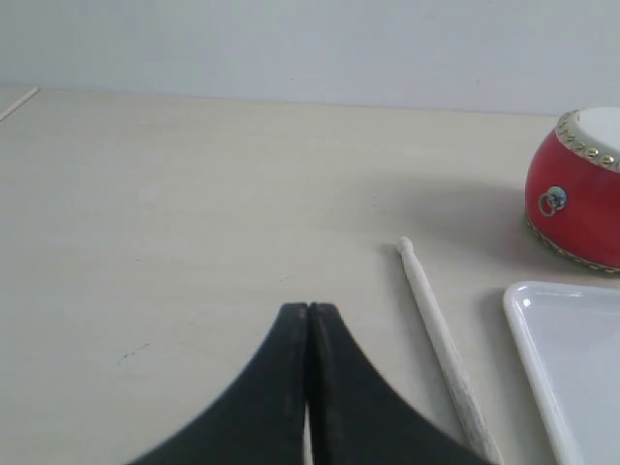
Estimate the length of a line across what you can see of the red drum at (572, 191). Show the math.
Real size: about 13.0 cm
Opposite edges: (572, 111), (572, 258)
Size in the image = 258 - 111 = 147 px
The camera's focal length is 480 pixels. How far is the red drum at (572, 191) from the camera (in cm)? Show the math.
Distance = focal length * real size / size in the image = 480 * 13.0 / 147 = 42.4 cm
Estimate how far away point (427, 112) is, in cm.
69.6
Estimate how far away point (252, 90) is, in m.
0.695
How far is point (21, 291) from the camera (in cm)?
36.3
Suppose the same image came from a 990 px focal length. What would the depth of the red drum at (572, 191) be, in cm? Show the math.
Distance = focal length * real size / size in the image = 990 * 13.0 / 147 = 87.6 cm
